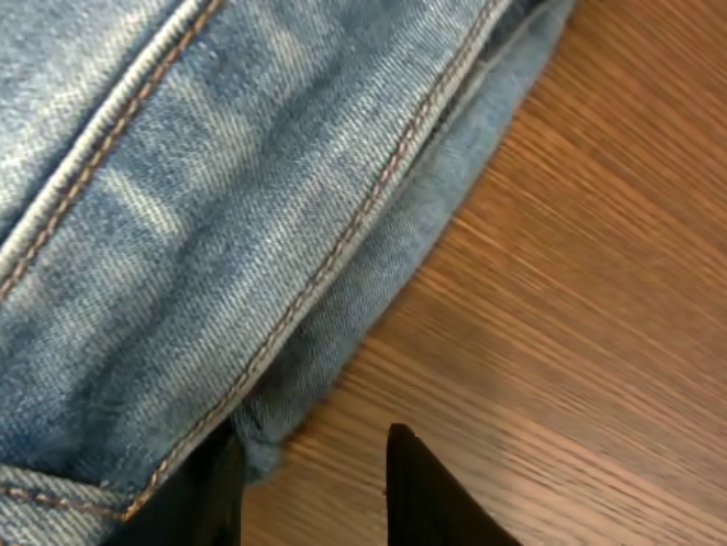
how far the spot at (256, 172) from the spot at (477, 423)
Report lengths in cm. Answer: 9.0 centimetres
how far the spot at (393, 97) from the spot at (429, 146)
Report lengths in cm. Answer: 2.5 centimetres
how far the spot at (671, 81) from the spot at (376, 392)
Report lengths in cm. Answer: 12.5 centimetres
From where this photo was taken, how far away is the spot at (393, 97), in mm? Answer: 74 millimetres
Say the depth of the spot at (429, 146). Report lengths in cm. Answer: 9.8 centimetres
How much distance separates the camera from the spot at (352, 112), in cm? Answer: 7.2 centimetres
